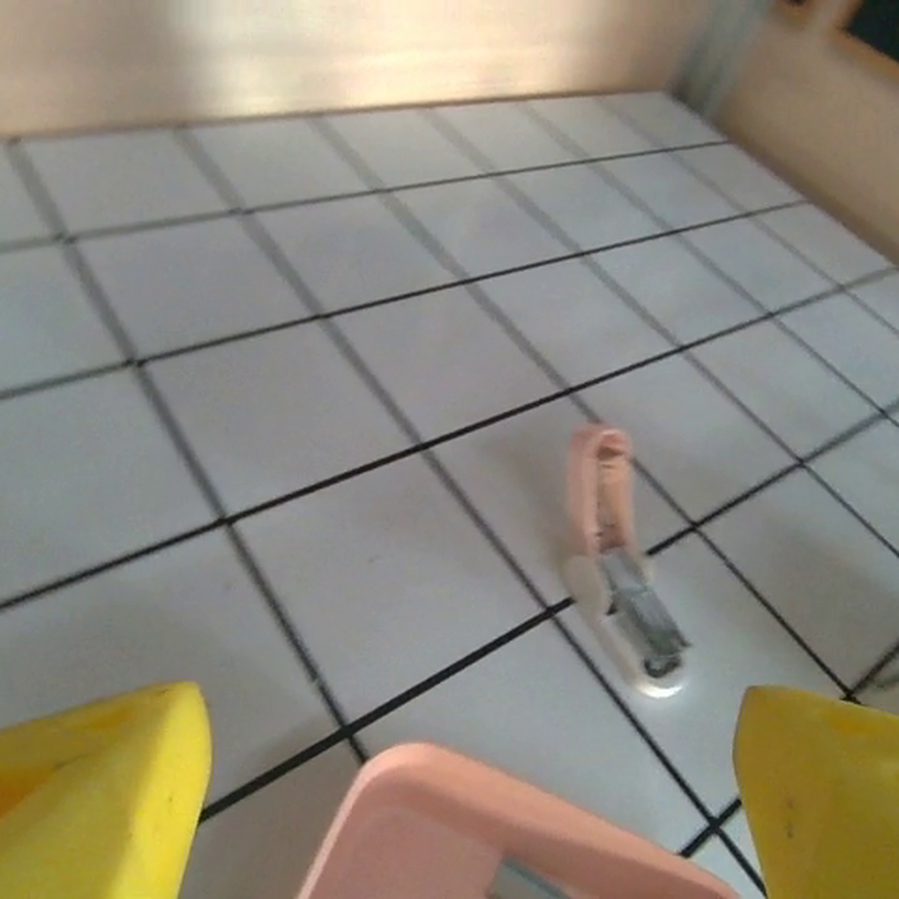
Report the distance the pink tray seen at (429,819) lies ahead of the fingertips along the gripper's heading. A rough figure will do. Around 4 inches
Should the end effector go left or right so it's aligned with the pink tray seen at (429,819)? Left
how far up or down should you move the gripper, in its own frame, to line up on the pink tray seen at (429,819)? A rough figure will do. Down by 6 inches
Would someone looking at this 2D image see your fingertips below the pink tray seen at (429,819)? No
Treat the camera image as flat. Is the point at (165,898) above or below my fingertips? Below
